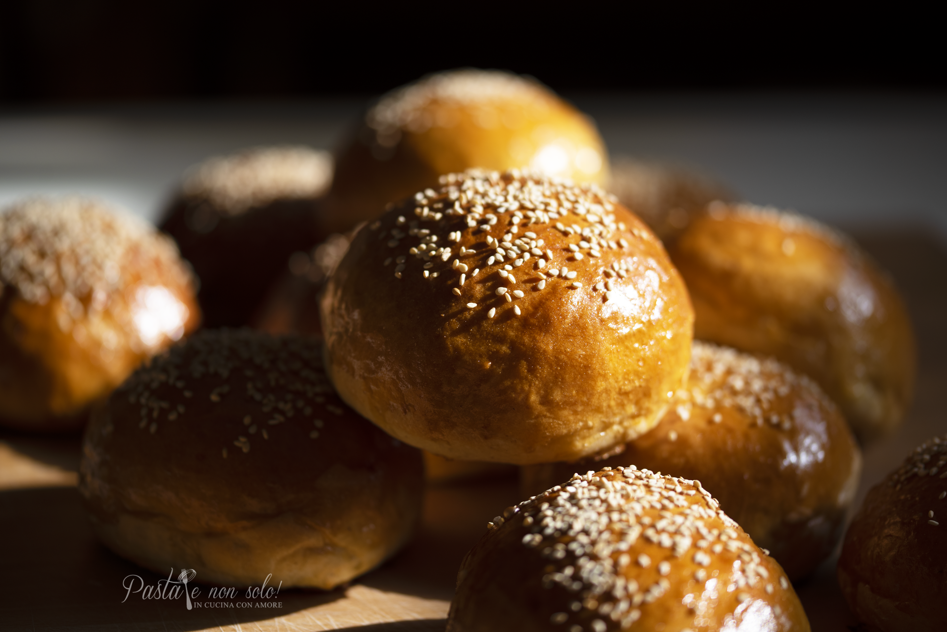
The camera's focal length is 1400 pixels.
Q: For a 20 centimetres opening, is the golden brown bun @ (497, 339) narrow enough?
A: Yes
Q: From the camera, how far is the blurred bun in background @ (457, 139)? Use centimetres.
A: About 45.3 centimetres
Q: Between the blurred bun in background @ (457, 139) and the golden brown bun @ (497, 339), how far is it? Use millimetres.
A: About 131 millimetres
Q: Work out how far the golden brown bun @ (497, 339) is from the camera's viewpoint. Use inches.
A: About 13.3 inches
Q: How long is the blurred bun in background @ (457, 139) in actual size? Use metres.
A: About 0.086 metres
